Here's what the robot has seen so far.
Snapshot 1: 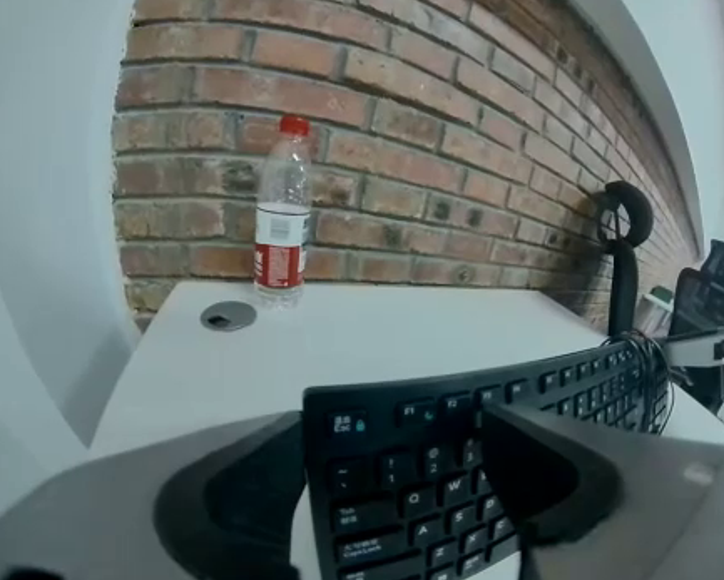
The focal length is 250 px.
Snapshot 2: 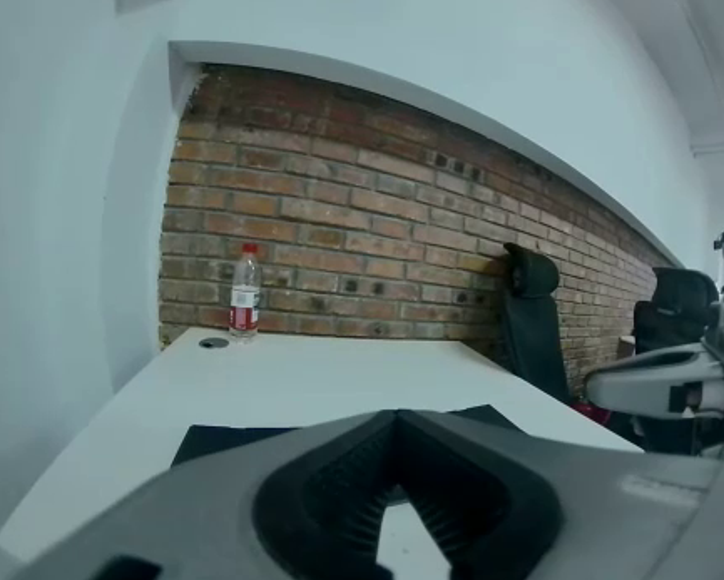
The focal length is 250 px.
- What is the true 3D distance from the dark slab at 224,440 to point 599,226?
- 1598 mm
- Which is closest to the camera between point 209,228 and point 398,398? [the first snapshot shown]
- point 398,398
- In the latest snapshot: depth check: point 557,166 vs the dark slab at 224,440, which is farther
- point 557,166
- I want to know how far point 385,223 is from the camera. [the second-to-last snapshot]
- 398 mm
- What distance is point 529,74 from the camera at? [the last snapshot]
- 548 mm
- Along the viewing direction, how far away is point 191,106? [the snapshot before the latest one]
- 249 mm
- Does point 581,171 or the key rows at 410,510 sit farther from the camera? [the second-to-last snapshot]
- point 581,171
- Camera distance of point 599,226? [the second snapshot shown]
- 945 mm
